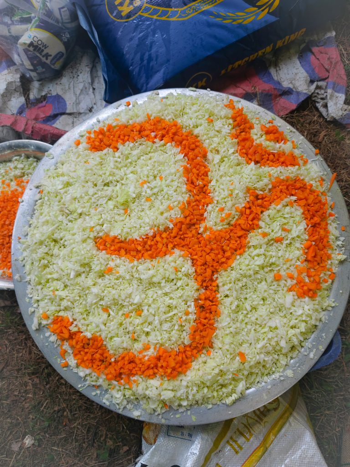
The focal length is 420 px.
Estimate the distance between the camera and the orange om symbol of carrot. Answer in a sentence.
The depth of the orange om symbol of carrot is 73.6 centimeters.

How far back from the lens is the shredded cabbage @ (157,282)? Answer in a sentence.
The depth of the shredded cabbage @ (157,282) is 72.0 centimeters.

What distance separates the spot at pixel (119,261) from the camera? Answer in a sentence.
The camera sees the spot at pixel (119,261) at a depth of 72.9 centimeters.

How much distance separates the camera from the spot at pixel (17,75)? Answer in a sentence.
The spot at pixel (17,75) appears at a camera distance of 99.9 centimeters.

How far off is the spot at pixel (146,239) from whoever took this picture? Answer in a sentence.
The depth at the spot at pixel (146,239) is 73.8 centimeters.

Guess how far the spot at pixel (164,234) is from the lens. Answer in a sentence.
Looking through the camera, the spot at pixel (164,234) is about 73.5 centimeters away.

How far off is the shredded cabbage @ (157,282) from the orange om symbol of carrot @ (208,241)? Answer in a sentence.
The orange om symbol of carrot @ (208,241) and the shredded cabbage @ (157,282) are 11.6 centimeters apart.

